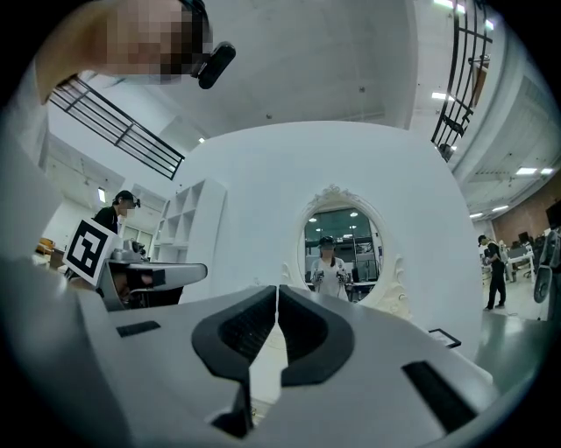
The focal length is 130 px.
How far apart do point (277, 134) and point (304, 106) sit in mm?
3276

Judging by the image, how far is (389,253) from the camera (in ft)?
1.697

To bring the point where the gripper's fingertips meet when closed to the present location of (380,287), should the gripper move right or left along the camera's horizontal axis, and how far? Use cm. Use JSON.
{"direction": "right", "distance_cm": 45.4}

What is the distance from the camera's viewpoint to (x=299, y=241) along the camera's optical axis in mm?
781

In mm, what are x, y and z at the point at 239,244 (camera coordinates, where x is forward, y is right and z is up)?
(967, -320, -175)

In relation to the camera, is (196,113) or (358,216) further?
(196,113)

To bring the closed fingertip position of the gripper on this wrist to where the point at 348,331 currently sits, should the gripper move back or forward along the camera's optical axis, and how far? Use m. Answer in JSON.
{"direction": "back", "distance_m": 0.057}

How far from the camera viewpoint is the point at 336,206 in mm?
753

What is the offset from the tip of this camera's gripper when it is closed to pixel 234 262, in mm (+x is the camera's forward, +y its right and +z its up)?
(829, -349, -251)

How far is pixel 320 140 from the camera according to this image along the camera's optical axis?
97.8 cm

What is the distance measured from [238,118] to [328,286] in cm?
526.7

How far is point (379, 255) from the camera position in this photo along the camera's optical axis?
22.51 inches

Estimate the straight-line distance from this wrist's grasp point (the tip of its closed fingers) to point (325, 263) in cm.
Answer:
65.4

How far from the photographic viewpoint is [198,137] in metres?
3.949

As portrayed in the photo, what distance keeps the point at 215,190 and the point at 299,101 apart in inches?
156.48

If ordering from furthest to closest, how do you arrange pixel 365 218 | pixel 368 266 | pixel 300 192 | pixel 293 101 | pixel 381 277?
pixel 293 101, pixel 300 192, pixel 365 218, pixel 368 266, pixel 381 277

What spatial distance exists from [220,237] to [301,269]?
76.1 cm

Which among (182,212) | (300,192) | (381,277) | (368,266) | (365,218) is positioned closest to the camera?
(381,277)

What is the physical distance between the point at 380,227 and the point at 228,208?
3.828 ft

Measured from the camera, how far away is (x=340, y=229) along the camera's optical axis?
71.4 cm

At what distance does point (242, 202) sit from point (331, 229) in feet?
2.497

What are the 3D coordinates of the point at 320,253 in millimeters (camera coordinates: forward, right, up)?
(718, 215, -180)

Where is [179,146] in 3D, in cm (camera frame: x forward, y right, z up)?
(321.8, -323.1, 235.9)

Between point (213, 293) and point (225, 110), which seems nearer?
point (213, 293)

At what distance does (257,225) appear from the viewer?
95.0 centimetres

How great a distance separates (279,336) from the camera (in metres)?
0.488

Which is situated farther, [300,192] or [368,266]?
[300,192]
